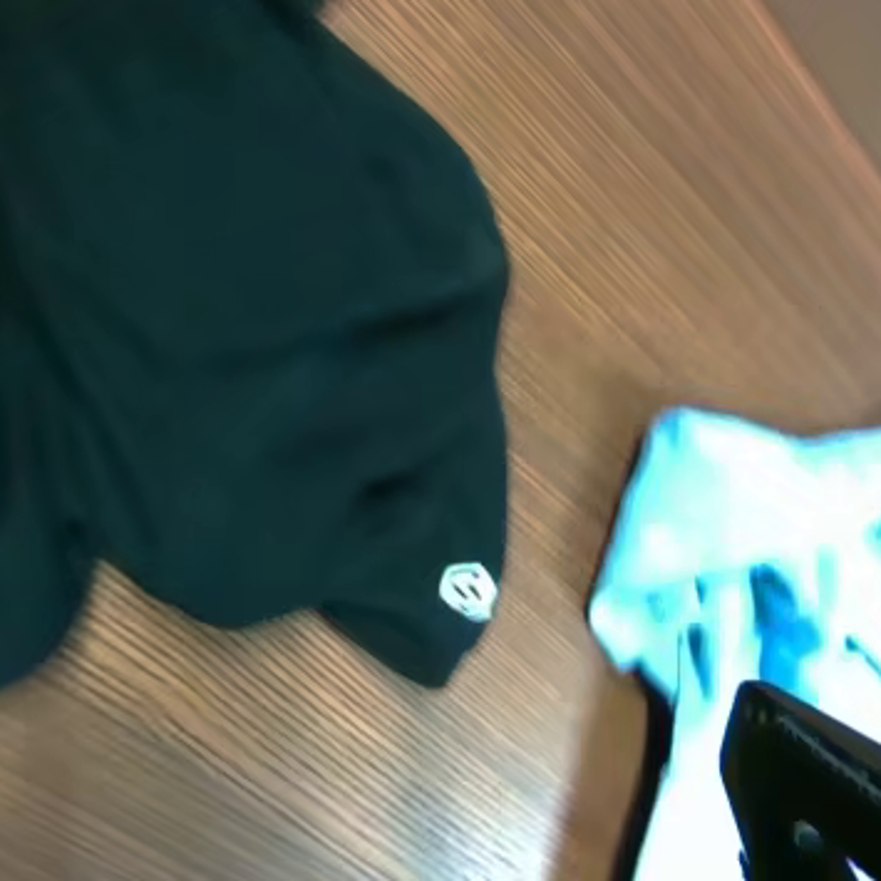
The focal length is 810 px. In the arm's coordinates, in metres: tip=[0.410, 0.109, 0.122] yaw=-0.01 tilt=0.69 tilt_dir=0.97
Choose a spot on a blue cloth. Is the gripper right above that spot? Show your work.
Blue cloth: pixel (835, 567)
Going straight down, the gripper lands at: (126, 604)
Error right in the image ≈ 0.279 m
Error up in the image ≈ 0.007 m
Image right, in the arm's axes = (cos(yaw), sin(yaw)) = (cos(-0.01), sin(-0.01)) = (1.000, -0.010)
Image up, in the arm's axes = (-sin(yaw), cos(yaw)) = (0.010, 1.000)
Move = error right × image right + error up × image up = 0.279 × (1.000, -0.010) + 0.007 × (0.010, 1.000) = (0.279, 0.004) m
Goal = tip + move = (0.410, 0.109) + (0.279, 0.004) = (0.689, 0.113) m
Distance to move = √(0.279² + 0.004²) = 0.279 m
Lined up (within 0.02 m)? 0.279 ≥ 0.02, so no
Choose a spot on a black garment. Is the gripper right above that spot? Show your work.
Black garment: pixel (31, 269)
Going straight down, the gripper lands at: (126, 604)
Error right in the image ≈ -0.031 m
Error up in the image ≈ 0.078 m
Image right, in the arm's axes = (cos(yaw), sin(yaw)) = (cos(-0.01), sin(-0.01)) = (1.000, -0.010)
Image up, in the arm's axes = (-sin(yaw), cos(yaw)) = (0.010, 1.000)
Move = error right × image right + error up × image up = -0.031 × (1.000, -0.010) + 0.078 × (0.010, 1.000) = (-0.030, 0.078) m
Goal = tip + move = (0.410, 0.109) + (-0.030, 0.078) = (0.380, 0.187) m
Distance to move = √((-0.030)² + 0.078²) = 0.084 m
Lined up (within 0.02 m)? 0.084 ≥ 0.02, so no
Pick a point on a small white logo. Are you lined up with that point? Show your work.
Small white logo: pixel (467, 591)
Going straight down, the gripper lands at: (126, 604)
Error right in the image ≈ 0.099 m
Error up in the image ≈ 0.002 m
Image right, in the arm's axes = (cos(yaw), sin(yaw)) = (cos(-0.01), sin(-0.01)) = (1.000, -0.010)
Image up, in the arm's axes = (-sin(yaw), cos(yaw)) = (0.010, 1.000)
Move = error right × image right + error up × image up = 0.099 × (1.000, -0.010) + 0.002 × (0.010, 1.000) = (0.099, 0.001) m
Goal = tip + move = (0.410, 0.109) + (0.099, 0.001) = (0.509, 0.110) m
Distance to move = √(0.099² + 0.001²) = 0.099 m
Lined up (within 0.02 m)? 0.099 ≥ 0.02, so no
